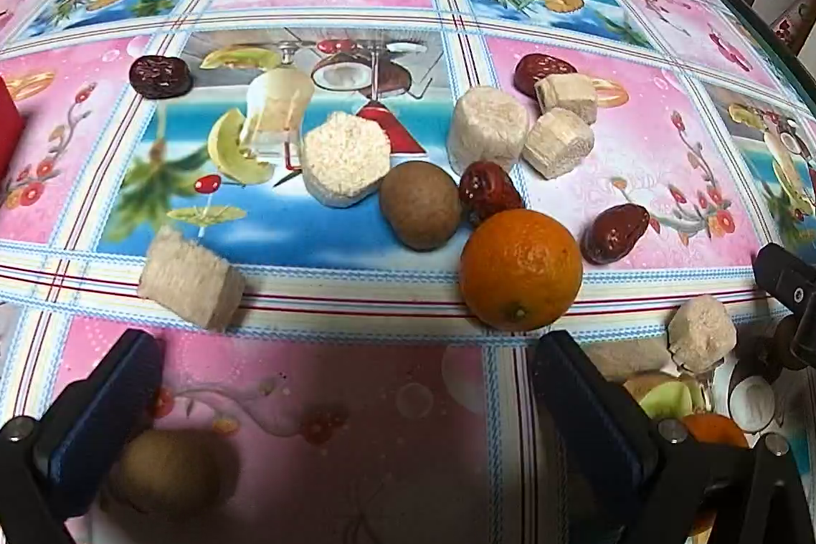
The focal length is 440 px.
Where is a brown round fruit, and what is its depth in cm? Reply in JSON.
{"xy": [419, 201], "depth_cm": 12.0}
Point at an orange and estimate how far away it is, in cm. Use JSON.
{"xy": [519, 275], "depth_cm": 9.7}
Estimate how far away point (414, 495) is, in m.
0.090
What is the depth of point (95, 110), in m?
0.170
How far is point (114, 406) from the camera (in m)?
0.081
